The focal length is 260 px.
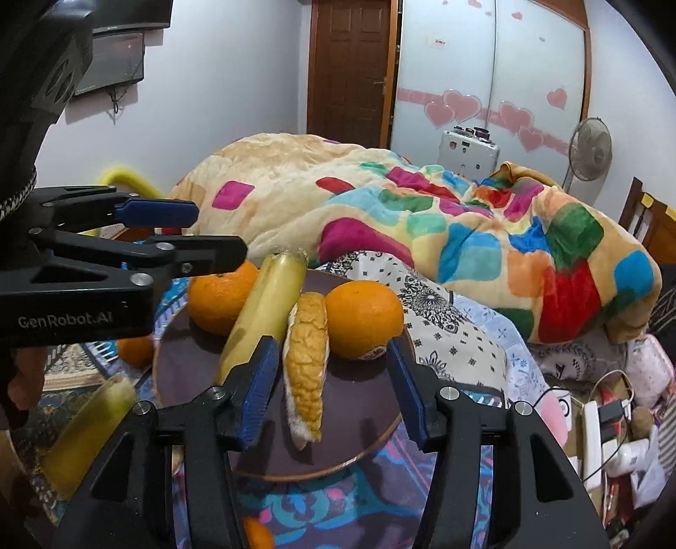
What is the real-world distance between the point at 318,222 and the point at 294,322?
29.5cm

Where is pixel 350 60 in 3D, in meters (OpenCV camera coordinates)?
(0.196, -2.105, 1.838)

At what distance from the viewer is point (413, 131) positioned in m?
1.628

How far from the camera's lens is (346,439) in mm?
135

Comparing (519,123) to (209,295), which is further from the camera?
(519,123)

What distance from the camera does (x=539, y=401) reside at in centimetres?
28.9

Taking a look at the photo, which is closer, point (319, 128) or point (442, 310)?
point (442, 310)

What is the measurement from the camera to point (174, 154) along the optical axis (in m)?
1.194

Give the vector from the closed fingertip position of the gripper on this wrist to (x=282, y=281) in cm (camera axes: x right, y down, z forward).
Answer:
(-3.4, -3.6, 4.6)

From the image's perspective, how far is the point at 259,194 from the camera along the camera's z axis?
51.8cm

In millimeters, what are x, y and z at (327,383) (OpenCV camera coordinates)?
(-2, 74, 177)

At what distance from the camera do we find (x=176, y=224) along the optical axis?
0.148 metres

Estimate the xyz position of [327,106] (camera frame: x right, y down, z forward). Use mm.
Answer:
(-32, -1758, 2231)

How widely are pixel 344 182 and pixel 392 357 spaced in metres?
0.560

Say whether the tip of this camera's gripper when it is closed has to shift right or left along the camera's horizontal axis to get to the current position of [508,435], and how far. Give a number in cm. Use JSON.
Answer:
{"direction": "right", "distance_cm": 5.2}

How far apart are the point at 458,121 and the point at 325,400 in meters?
1.983

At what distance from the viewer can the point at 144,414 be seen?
0.057m

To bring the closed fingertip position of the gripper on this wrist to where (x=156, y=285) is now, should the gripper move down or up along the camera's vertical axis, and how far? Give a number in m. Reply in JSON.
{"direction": "up", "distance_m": 0.035}

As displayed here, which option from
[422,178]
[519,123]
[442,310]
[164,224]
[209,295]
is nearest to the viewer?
[164,224]

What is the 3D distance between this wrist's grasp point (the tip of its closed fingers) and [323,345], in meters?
0.007

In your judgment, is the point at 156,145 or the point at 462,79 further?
the point at 462,79

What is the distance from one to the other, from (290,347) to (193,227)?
555 millimetres

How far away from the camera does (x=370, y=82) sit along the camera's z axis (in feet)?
6.336

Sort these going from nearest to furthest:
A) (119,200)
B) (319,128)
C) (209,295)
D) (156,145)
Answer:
(119,200), (209,295), (156,145), (319,128)

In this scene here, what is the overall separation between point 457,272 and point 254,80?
2108mm

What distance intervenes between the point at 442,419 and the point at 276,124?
2567 millimetres

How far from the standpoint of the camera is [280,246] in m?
0.433
